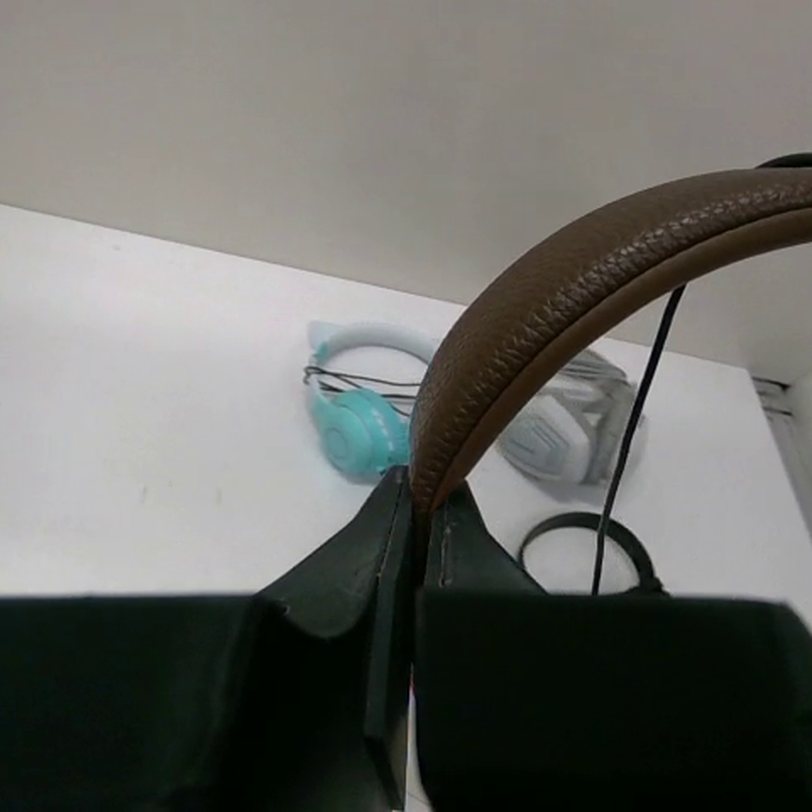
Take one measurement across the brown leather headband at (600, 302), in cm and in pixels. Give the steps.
Physical size: about 7.8 cm
Endpoints: (413, 424), (806, 169)
Size in pixels = sqrt((806 - 413)^2 + (424 - 169)^2) = 468 px
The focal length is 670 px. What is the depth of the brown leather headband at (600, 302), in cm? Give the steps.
Depth = focal length * physical size / size in pixels = 670 * 7.8 / 468 = 11.2 cm
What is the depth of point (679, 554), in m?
0.764
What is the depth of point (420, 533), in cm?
12.0
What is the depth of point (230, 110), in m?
0.632
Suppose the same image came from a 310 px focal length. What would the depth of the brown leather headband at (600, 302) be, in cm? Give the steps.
Depth = focal length * physical size / size in pixels = 310 * 7.8 / 468 = 5.2 cm
